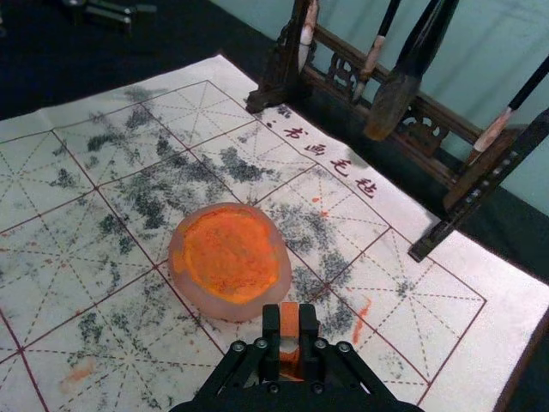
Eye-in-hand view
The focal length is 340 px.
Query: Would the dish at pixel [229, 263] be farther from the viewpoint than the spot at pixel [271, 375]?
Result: Yes
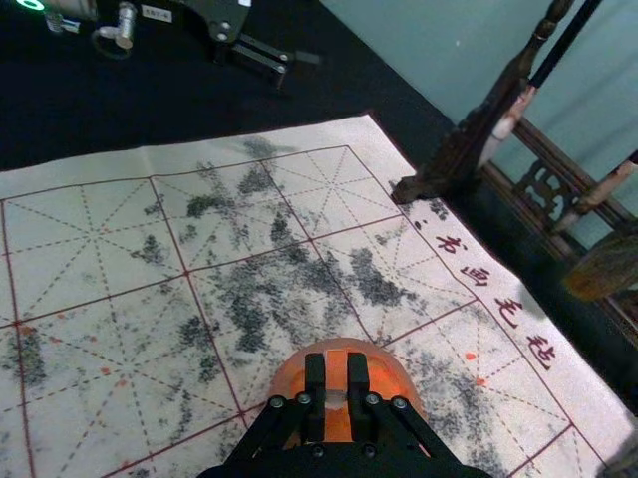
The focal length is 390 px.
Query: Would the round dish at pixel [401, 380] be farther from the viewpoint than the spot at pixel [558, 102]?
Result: No
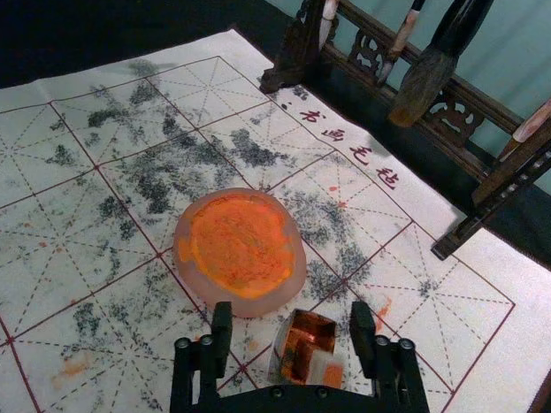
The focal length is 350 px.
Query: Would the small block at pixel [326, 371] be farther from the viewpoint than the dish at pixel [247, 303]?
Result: No
